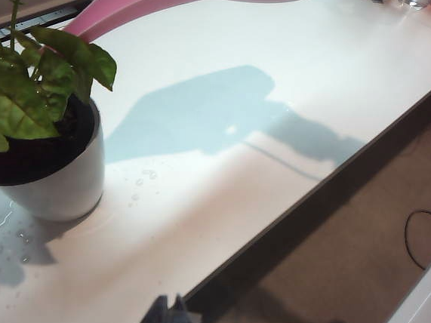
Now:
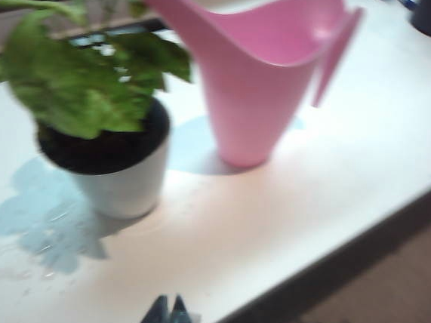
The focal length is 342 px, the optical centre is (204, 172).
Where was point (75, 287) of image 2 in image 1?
[24, 299]
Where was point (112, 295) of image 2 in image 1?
[65, 300]
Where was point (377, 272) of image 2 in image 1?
[328, 224]
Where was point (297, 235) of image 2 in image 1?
[244, 210]
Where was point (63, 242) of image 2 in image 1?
[5, 254]
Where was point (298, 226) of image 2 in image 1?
[245, 201]
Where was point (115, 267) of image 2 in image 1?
[65, 271]
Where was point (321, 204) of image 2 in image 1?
[265, 177]
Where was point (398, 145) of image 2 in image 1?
[331, 108]
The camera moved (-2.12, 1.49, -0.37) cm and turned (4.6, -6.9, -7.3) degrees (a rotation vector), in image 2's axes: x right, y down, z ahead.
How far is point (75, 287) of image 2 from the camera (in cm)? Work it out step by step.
Match in image 1: (24, 299)
Lens distortion: small
Corrected for the turn = (24, 299) rotated by (-4.6, 6.9, 7.3) degrees = (54, 302)
Disparity in x = 54 - 75 = -21 px
Pixels from centre = 54 - 204 = -150 px
Depth = (focal length × move right - pixels from centre × move ahead) / disparity = (342 × (-2.12) - (-150) × (-0.37)) / (-21) = (-725.04 - 55.5) / (-21) = -780.54 / (-21) = 37.2 cm
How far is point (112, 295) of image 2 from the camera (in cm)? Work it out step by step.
Match in image 1: (65, 300)
Lens distortion: small
Corrected for the turn = (65, 300) rotated by (-4.6, 6.9, 7.3) degrees = (91, 310)
Disparity in x = 91 - 112 = -21 px
Pixels from centre = 91 - 204 = -113 px
Depth = (focal length × move right - pixels from centre × move ahead) / disparity = (342 × (-2.12) - (-113) × (-0.37)) / (-21) = (-725.04 - 41.81) / (-21) = -766.85 / (-21) = 36.5 cm
